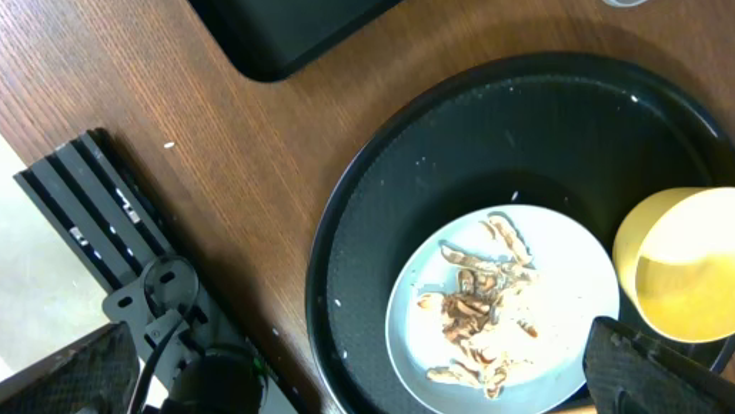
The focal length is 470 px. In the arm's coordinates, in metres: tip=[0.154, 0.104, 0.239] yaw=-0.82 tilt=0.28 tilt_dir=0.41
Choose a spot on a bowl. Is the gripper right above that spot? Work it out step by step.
Bowl: at (571, 263)
Where the gripper would land: (332, 160)
Gap right in the image: about 0.191 m
Gap up in the image: about -0.084 m
Image right, in the arm's axes = (cos(yaw), sin(yaw)) = (cos(-0.82), sin(-0.82)) = (0.682, -0.731)
Image up, in the arm's axes = (-sin(yaw), cos(yaw)) = (0.731, 0.682)
Move = gap right * image right + gap up * image up = 0.191 * (0.682, -0.731) + (-0.084) * (0.731, 0.682) = (0.069, -0.197) m
Target = tip + move = (0.154, 0.104) + (0.069, -0.197) = (0.223, -0.093) m
Length of the move = sqrt(0.069^2 + (-0.197)^2) = 0.209 m
Lined up (within 0.02 m)? 0.209 >= 0.02, so no
